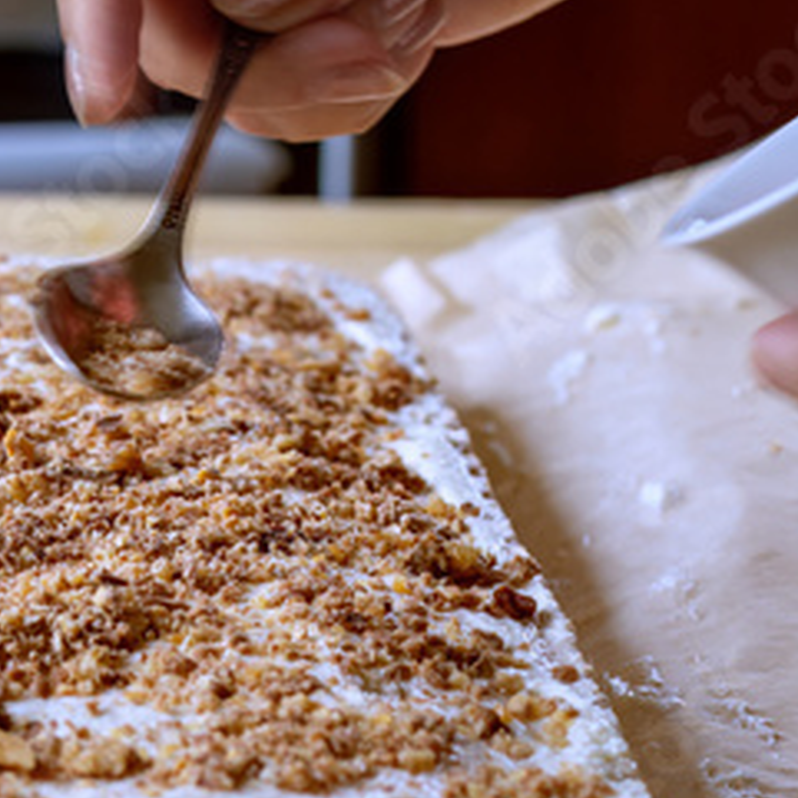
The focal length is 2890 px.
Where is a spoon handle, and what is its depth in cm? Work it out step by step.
Position in the image: (203, 127)
Edge pixels: (163, 230), (246, 28)
Apparent span = √((246 - 163)² + (230 - 28)²) = 218 px
Actual span ≈ 3.6 cm
Depth = focal length × actual span / apparent span = 2890 × 3.6 / 218 = 47.7 cm
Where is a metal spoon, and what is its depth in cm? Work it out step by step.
Position in the image: (147, 279)
Edge pixels: (104, 392), (243, 28)
Apparent span = √((243 - 104)² + (392 - 28)²) = 390 px
Actual span ≈ 6.6 cm
Depth = focal length × actual span / apparent span = 2890 × 6.6 / 390 = 48.9 cm
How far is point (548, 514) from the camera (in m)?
0.512
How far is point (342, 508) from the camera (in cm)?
46.0
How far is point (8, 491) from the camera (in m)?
0.459
